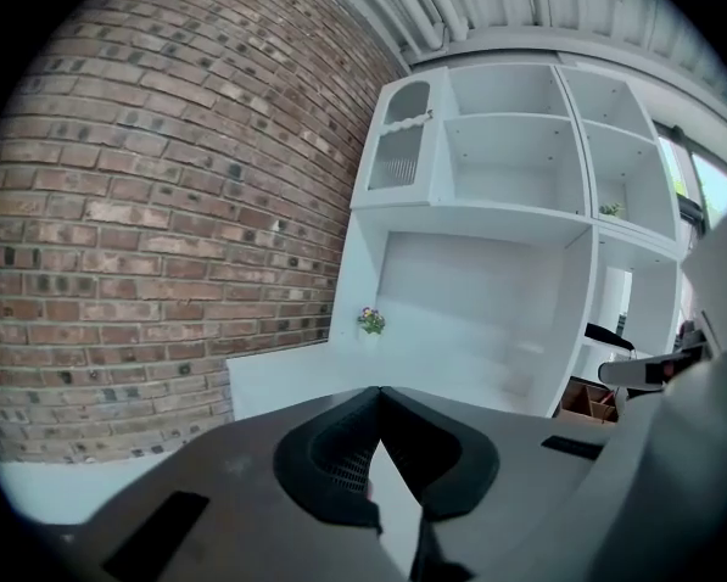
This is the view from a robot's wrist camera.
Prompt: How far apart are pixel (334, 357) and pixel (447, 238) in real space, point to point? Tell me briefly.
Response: The distance from pixel (334, 357) to pixel (447, 238) is 0.652 m.

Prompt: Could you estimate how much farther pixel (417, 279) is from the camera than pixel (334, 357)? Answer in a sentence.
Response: From the camera, pixel (417, 279) is more distant than pixel (334, 357) by 0.239 m.

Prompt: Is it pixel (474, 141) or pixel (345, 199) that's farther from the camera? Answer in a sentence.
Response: Depth comparison of pixel (474, 141) and pixel (345, 199): the farther is pixel (345, 199).

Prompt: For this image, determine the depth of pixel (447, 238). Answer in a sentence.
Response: As far as I can tell, pixel (447, 238) is 0.727 m from the camera.

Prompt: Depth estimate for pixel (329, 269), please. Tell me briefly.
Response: In camera coordinates, pixel (329, 269) has a depth of 0.779 m.

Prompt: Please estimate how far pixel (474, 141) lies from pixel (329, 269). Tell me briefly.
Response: distance from pixel (474, 141) to pixel (329, 269) is roughly 0.737 m

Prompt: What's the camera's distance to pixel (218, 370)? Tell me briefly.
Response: The distance between the lens and pixel (218, 370) is 0.483 m.

